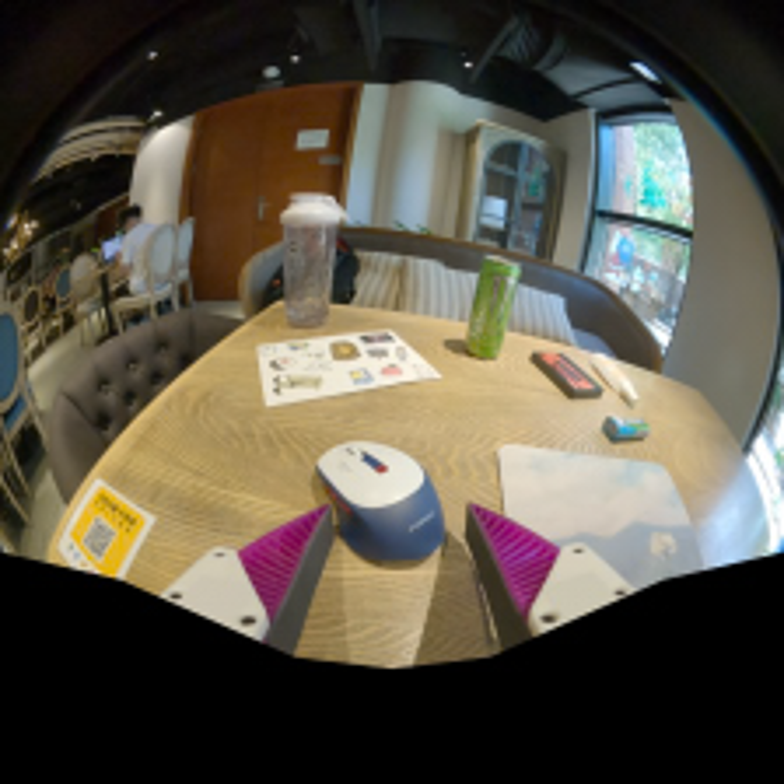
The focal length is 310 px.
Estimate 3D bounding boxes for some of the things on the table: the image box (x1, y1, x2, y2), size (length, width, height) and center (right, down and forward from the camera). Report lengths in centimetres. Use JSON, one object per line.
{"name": "white and blue computer mouse", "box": [318, 441, 444, 560], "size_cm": [9.8, 6.2, 3.8], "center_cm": [-1.0, 7.5, 20.3]}

